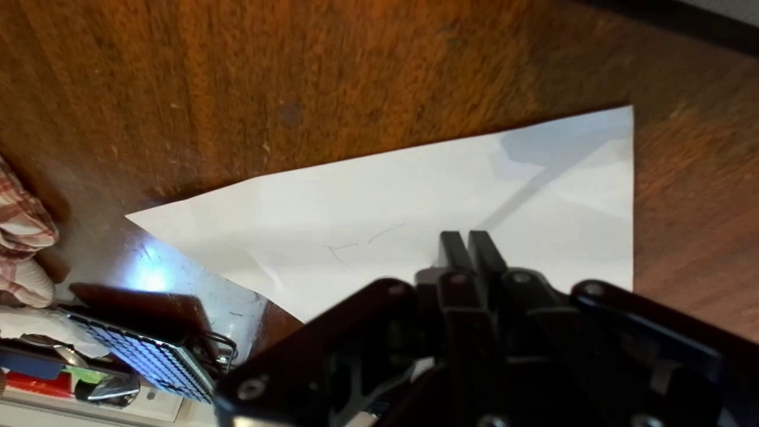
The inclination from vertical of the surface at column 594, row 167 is 89 degrees.
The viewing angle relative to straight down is 56 degrees.
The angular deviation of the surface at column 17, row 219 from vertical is 52 degrees.
